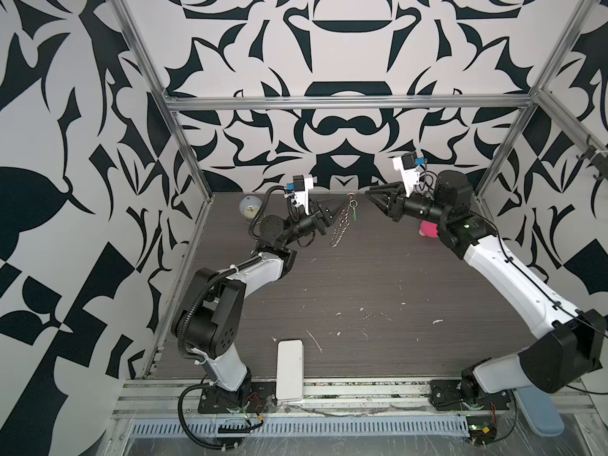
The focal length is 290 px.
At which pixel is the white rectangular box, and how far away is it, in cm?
(290, 352), 78.2 cm
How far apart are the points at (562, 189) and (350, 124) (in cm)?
69.3
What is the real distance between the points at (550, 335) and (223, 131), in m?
1.082
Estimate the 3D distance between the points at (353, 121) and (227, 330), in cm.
81.9
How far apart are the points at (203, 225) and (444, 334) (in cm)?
98.2
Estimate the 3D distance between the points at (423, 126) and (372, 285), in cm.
60.6
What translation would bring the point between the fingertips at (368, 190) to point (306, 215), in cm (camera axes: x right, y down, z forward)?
-15.0, 6.1, -0.4
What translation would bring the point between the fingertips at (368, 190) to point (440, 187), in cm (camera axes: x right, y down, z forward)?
12.8, 0.8, -13.5
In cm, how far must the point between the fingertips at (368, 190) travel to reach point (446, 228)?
21.3
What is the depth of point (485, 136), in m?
1.084
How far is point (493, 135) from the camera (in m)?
1.080
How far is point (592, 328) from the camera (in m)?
0.417
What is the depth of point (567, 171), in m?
0.832
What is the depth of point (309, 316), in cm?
90.7
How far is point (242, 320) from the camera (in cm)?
51.7
